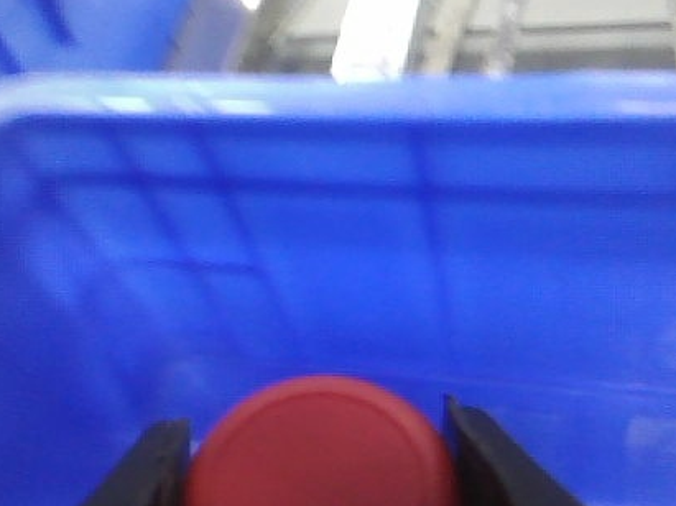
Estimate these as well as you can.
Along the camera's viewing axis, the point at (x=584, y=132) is 0.189 metres out.
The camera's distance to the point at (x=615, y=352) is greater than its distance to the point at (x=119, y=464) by 0.169 metres.
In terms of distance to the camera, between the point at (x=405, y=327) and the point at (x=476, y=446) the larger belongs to the point at (x=405, y=327).
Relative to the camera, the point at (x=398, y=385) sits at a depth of 0.319 metres.
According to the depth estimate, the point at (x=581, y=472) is 0.290 metres from the camera.
